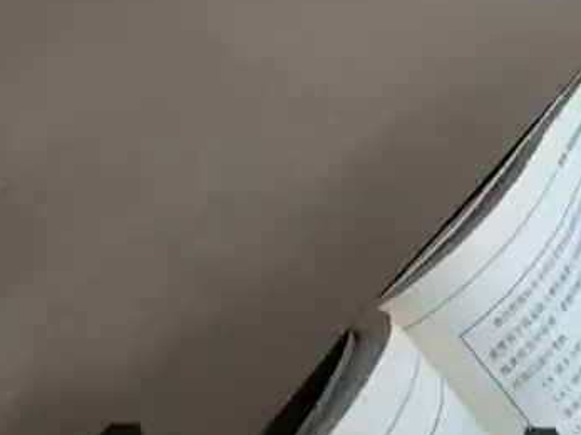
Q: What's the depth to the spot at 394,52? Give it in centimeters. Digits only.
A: 24.0
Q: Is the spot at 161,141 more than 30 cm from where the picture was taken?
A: no
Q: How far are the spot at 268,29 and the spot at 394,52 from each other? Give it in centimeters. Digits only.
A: 4.9
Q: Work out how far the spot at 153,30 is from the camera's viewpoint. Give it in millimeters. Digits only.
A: 204
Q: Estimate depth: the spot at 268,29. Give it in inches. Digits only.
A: 8.7
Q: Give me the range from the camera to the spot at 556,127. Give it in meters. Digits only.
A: 0.246
